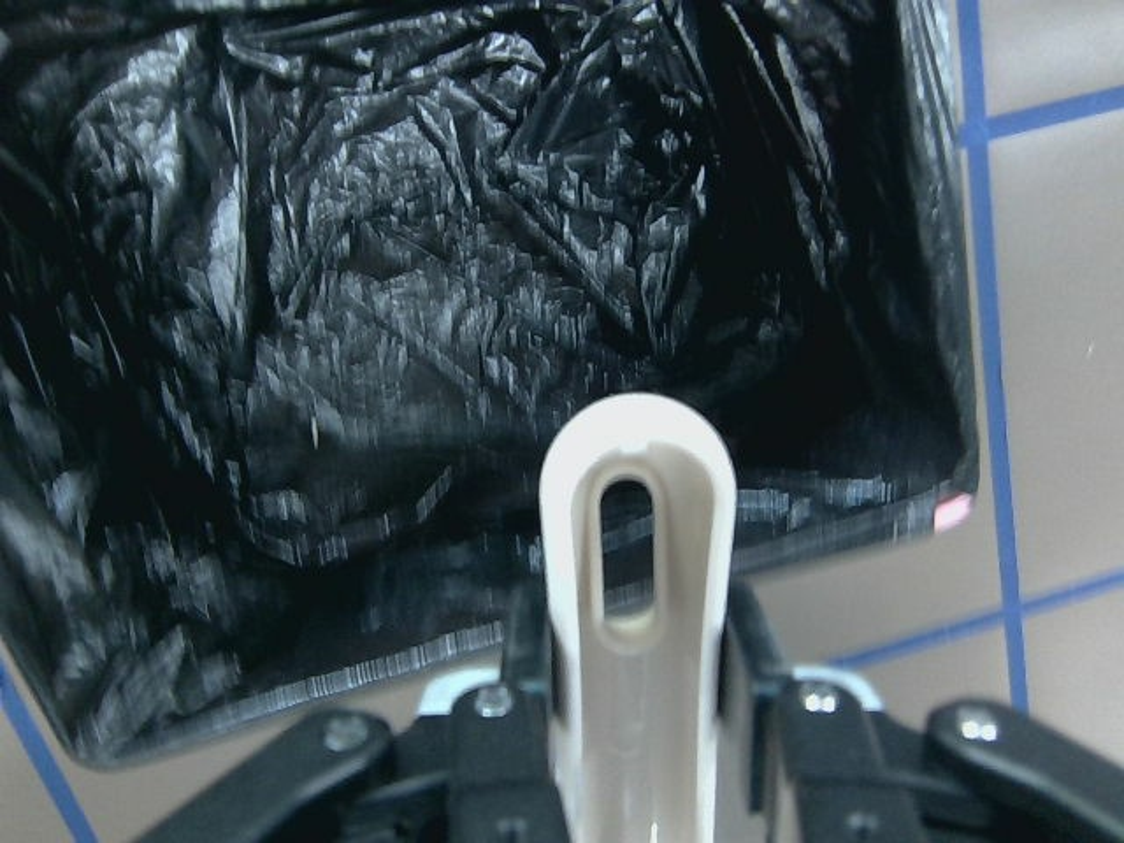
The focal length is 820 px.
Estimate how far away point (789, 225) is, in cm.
32.6
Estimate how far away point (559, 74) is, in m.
0.31
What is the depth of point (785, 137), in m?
0.31
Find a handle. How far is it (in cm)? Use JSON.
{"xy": [634, 738], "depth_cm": 16.2}
